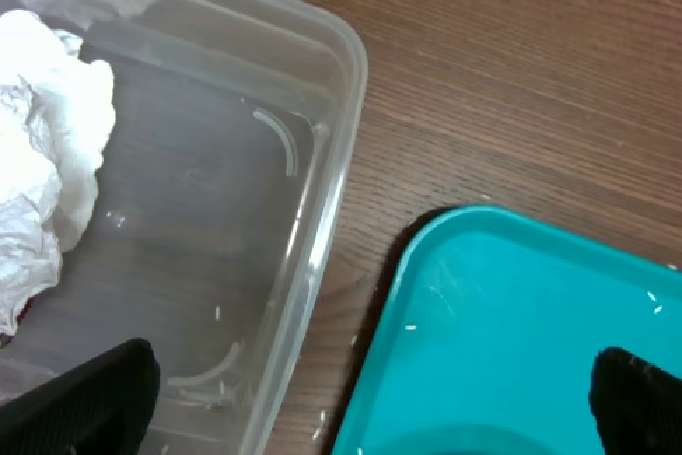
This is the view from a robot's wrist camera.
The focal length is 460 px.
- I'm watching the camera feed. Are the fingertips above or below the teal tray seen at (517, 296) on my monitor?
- The fingertips appear below the teal tray seen at (517, 296) in the image.
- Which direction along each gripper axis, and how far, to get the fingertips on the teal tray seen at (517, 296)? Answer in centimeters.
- Move the gripper 8.1 centimeters right, 9.0 centimeters down and 14.1 centimeters forward.
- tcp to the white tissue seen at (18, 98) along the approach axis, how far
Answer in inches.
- 4.5 inches.
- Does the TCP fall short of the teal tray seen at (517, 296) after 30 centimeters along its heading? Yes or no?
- No.
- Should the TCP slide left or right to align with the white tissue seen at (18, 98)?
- Left, as far as I can tell.
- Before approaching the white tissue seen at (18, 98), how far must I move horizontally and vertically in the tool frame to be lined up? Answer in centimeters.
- Go 14.7 centimeters left and 3.0 centimeters up.
